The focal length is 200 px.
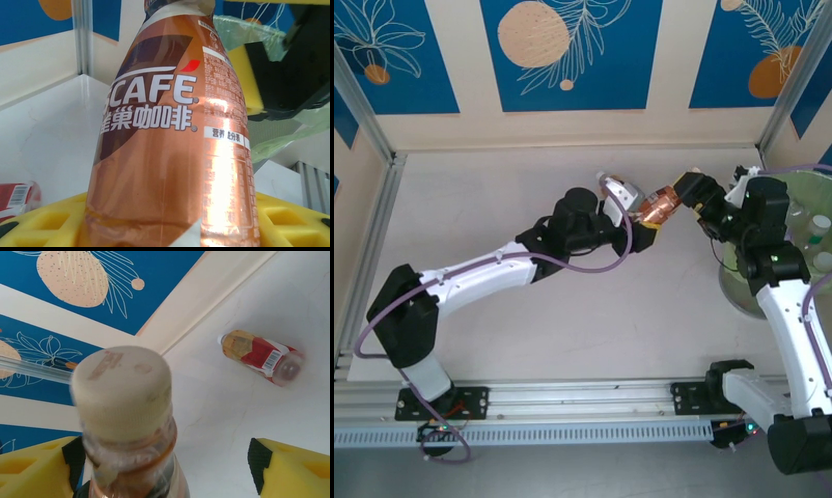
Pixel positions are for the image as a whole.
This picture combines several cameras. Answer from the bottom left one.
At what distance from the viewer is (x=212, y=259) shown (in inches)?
18.68

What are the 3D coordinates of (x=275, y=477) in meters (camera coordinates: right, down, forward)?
(0.040, 0.037, 0.073)

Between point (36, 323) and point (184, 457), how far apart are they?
602mm

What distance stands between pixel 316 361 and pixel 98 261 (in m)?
0.489

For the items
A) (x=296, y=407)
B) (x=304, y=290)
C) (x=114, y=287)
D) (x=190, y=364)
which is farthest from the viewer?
(x=190, y=364)

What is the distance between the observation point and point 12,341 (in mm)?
701

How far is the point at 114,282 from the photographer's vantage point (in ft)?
1.697

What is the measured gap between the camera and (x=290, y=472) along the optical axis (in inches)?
2.54

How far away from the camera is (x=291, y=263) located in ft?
1.345

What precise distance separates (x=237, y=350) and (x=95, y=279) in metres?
0.390

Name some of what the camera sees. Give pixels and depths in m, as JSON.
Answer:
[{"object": "red-labelled bottle", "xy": [261, 357], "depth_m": 0.340}]

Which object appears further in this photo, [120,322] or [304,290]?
[120,322]

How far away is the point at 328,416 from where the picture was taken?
0.295 metres

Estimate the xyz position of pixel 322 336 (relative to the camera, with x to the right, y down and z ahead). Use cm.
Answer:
(26.0, -6.2, 32.9)

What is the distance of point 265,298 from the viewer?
442 millimetres

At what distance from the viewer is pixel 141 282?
520mm

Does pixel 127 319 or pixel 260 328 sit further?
pixel 127 319

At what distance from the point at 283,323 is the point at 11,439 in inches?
35.12
